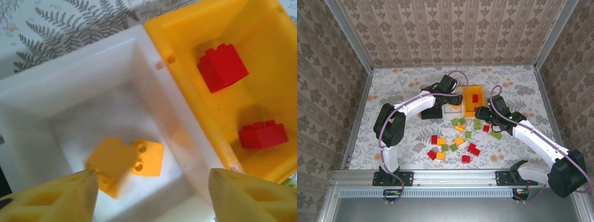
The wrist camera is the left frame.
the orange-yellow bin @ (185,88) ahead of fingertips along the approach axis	53 mm.
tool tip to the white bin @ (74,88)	101 mm.
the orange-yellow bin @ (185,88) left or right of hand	Right.
